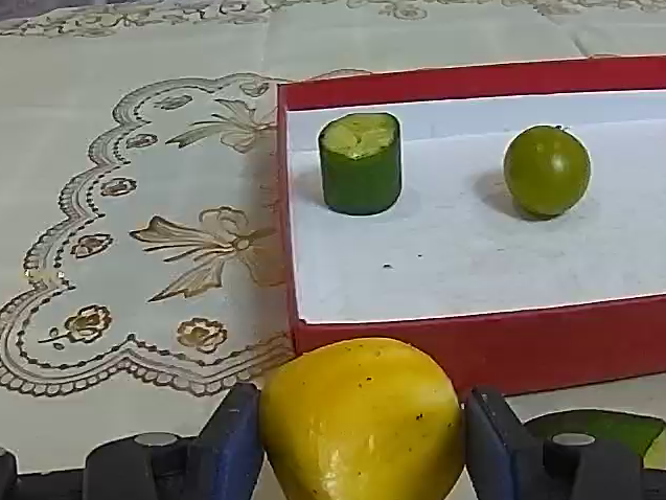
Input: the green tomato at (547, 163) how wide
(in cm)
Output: The green tomato at (547, 163): about 3.5 cm.
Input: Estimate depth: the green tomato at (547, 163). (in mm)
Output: The depth is 295 mm.
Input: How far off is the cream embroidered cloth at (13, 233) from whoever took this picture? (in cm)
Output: About 32.2 cm.
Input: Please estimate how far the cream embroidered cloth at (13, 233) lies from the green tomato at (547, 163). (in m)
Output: roughly 0.229 m
